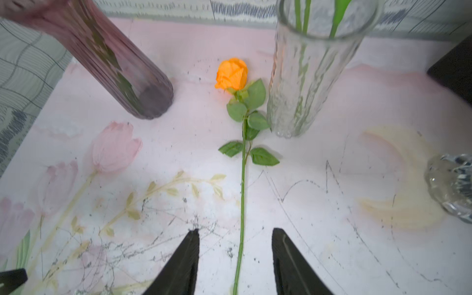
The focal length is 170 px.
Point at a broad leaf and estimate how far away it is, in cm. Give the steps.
Location: (263, 158)
Edges: (251, 155), (275, 157)
Size in the image = √((275 - 251)² + (157 - 155)²) = 24 px
True size ≈ 4.1 cm
Depth = focal length · true size / size in the image = 170 · 4.1 / 24 = 29.0 cm
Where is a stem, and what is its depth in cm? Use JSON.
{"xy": [244, 122], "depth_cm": 31.1}
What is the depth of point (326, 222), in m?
0.255
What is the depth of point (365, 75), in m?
0.317
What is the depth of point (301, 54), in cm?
13.7
